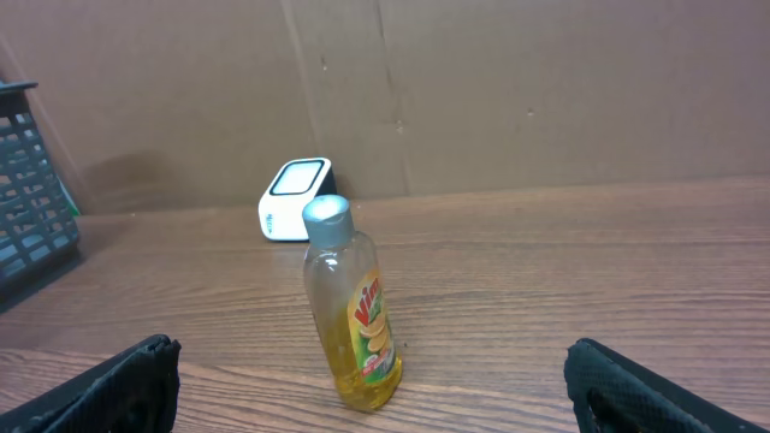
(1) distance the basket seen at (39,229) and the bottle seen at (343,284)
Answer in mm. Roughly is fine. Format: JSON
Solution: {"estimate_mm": 576}
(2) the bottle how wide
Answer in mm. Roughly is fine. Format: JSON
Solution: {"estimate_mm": 49}
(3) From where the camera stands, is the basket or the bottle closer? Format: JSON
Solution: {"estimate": "bottle"}
